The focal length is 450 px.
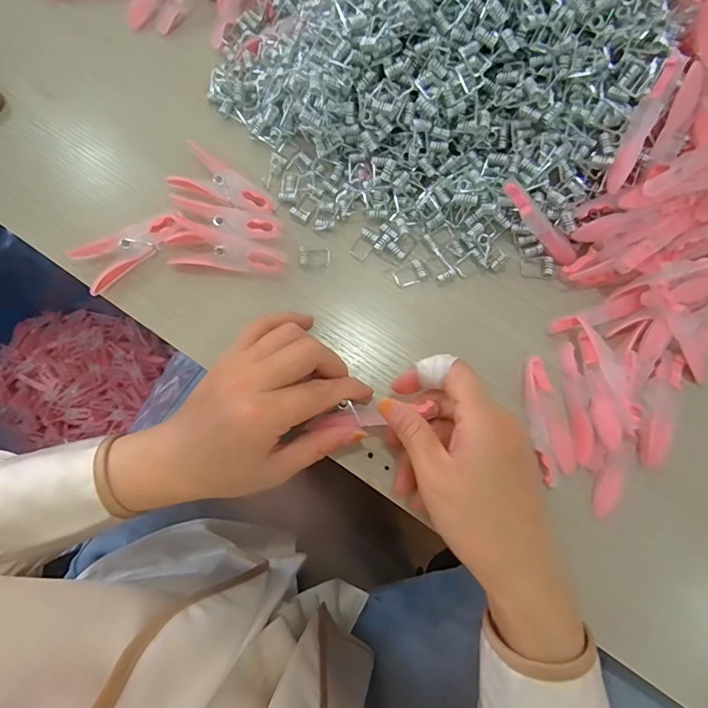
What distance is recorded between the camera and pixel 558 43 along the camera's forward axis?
0.937 ft

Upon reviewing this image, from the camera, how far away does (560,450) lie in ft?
0.944

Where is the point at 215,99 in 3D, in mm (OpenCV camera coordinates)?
(-105, -194, 339)

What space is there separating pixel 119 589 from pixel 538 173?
0.365m

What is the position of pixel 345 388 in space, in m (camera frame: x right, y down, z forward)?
(-0.005, 0.020, 0.267)

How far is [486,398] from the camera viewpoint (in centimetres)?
24.2

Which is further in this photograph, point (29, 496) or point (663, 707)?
point (663, 707)

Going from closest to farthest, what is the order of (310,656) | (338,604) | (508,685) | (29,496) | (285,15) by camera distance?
(508,685), (29,496), (310,656), (285,15), (338,604)

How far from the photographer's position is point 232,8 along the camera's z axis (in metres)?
0.359

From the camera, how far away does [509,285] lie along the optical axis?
0.320 meters

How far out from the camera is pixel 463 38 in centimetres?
29.0

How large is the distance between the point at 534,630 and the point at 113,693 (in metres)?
0.188

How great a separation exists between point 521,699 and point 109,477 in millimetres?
245

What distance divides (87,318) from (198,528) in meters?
0.731

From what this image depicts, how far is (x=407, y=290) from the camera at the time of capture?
319 mm

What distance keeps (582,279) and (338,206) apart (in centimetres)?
18.2

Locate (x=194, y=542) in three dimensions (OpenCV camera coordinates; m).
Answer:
(-0.155, 0.183, 0.433)

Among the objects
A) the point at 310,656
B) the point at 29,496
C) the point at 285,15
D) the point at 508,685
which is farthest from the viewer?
the point at 285,15

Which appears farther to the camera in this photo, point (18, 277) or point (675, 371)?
point (18, 277)

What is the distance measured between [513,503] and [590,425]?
0.103 meters

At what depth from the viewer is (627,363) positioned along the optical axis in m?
0.288

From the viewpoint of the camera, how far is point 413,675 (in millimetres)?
366
